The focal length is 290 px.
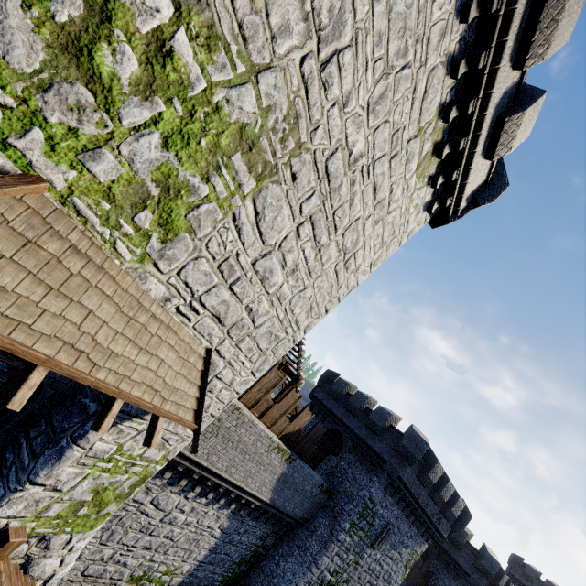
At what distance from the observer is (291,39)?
4.09 m

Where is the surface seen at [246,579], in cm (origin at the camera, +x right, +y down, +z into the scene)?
(-280, 1733, 1775)

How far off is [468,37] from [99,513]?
45.6 feet

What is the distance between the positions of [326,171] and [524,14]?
609 centimetres

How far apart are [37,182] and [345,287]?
7483mm

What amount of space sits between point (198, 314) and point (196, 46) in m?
4.05

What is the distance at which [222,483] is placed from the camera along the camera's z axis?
42.8 ft

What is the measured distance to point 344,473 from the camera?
67.2ft

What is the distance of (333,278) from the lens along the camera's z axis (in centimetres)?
834

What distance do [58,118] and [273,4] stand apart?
2946 millimetres

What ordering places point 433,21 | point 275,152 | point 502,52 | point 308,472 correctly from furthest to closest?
point 308,472 → point 502,52 → point 433,21 → point 275,152

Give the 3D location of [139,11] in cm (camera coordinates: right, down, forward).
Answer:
(-155, -285, 297)

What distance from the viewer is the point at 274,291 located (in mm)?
6852

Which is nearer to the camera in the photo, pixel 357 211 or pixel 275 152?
pixel 275 152

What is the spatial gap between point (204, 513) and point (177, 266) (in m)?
14.1

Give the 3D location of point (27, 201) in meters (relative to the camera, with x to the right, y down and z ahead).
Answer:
(-2.79, -0.96, 3.08)

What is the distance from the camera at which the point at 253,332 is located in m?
7.17

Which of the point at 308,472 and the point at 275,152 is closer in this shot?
the point at 275,152

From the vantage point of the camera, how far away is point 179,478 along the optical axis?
12.0 m

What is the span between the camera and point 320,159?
562 cm

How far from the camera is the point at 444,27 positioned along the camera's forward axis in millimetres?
5926

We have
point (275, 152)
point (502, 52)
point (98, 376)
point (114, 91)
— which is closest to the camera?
point (114, 91)

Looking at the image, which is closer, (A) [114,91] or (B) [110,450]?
(A) [114,91]
